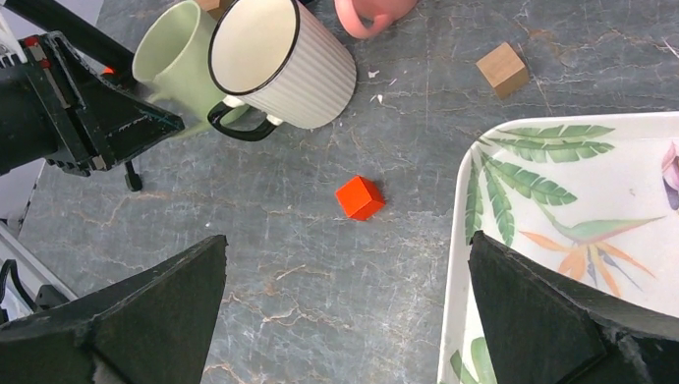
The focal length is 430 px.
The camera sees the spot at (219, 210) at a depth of 44.1 centimeters.
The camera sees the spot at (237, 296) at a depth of 40.9 centimeters.
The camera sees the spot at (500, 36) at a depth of 32.2 centimeters.
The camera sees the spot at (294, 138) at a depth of 40.8 centimeters.
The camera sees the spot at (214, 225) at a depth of 44.1 centimeters.
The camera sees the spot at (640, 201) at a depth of 25.3 centimeters.
